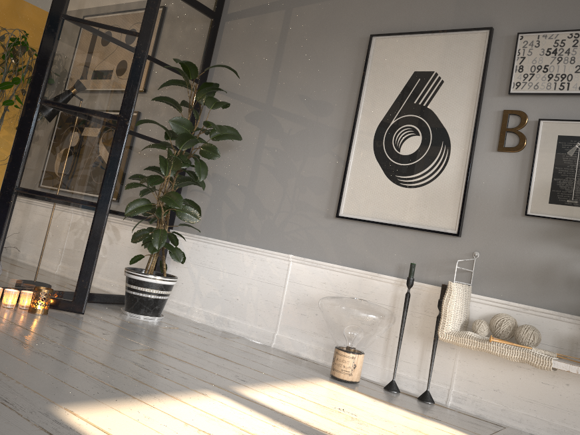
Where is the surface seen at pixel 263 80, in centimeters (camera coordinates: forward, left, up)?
(434, 20, 103)

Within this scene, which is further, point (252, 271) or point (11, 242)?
point (252, 271)

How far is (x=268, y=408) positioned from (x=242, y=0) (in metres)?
3.32

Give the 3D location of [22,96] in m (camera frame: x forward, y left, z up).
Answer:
(6.22, 2.86, 1.30)

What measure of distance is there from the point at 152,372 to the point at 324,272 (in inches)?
57.2

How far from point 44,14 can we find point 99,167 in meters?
3.59

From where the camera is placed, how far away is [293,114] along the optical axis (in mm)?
4127

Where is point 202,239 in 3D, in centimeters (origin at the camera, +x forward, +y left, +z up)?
(441, 65, -16)

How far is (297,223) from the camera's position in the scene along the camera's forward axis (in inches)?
156

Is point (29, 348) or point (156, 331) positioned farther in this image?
point (156, 331)

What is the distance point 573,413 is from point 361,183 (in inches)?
65.2

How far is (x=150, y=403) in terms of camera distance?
2187 mm

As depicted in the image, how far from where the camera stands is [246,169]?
4298 millimetres

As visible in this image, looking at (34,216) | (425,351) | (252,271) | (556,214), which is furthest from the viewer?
(252,271)

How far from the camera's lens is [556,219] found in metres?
3.01

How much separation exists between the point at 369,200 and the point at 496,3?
139 centimetres

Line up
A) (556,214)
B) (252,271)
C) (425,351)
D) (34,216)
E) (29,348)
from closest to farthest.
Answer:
(29,348), (556,214), (425,351), (34,216), (252,271)

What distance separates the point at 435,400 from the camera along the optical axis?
10.6 ft

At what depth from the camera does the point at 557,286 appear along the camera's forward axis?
9.82ft

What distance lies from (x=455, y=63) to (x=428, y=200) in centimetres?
84

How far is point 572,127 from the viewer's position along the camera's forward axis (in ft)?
9.94

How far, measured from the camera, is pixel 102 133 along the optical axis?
362 centimetres
